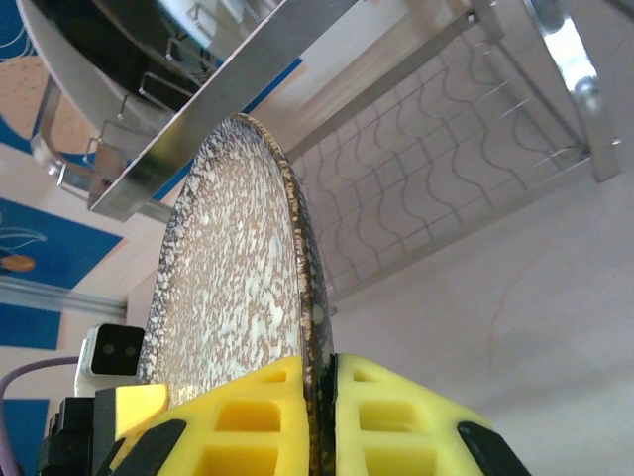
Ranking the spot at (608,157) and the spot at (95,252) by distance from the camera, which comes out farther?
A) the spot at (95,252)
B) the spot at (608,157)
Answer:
A
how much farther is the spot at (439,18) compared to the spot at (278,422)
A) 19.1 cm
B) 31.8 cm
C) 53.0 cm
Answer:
C
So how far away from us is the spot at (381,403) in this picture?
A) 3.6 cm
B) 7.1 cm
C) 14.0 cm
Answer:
B
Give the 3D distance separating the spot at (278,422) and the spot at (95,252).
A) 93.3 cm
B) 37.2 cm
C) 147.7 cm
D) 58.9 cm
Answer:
A
